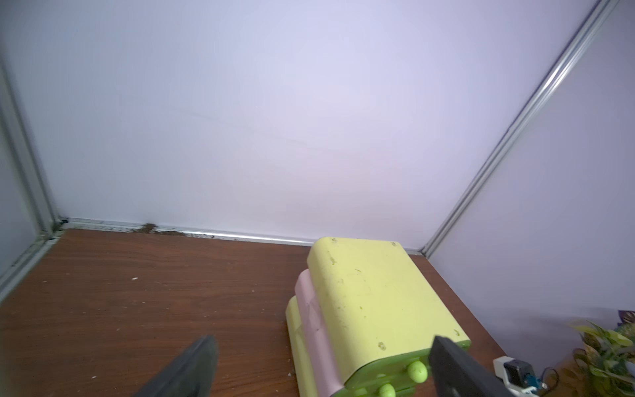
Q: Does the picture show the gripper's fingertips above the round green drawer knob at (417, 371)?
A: Yes.
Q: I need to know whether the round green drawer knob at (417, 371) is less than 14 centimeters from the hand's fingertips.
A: No.
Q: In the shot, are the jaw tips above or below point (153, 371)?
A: Above.
